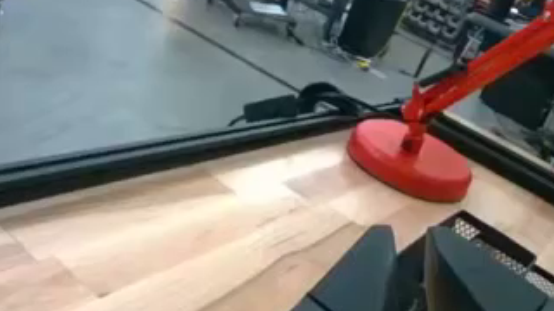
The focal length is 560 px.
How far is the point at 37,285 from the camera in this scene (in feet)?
1.001

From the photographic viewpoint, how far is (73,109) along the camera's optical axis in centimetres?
246.8

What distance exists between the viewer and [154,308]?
12.13 inches

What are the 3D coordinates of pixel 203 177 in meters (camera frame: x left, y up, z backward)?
(0.054, -0.016, -0.439)

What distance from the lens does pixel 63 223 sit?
0.353 meters

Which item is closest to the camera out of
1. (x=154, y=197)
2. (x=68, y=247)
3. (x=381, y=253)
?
(x=381, y=253)

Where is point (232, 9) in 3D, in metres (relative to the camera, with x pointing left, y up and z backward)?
(0.307, 1.070, -4.191)

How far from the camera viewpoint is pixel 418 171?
58.9cm

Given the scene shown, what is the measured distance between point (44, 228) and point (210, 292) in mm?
104

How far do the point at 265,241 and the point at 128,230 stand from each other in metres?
0.086

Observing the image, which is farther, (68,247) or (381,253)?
(68,247)

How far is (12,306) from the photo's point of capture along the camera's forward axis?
0.291 meters

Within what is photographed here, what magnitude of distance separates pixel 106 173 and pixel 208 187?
2.98 inches

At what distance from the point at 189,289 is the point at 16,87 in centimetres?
245.4

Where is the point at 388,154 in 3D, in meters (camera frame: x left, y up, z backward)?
(-0.124, 0.001, -0.609)

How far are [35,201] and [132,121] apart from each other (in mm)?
2190

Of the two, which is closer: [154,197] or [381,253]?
[381,253]

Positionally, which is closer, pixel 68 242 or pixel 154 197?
pixel 68 242

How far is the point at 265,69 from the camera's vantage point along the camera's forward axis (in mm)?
3388

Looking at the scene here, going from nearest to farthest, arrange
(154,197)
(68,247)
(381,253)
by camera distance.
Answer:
(381,253) < (68,247) < (154,197)

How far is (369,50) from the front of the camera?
13.189 ft

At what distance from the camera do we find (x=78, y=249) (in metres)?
0.335

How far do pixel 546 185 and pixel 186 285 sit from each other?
23.19 inches
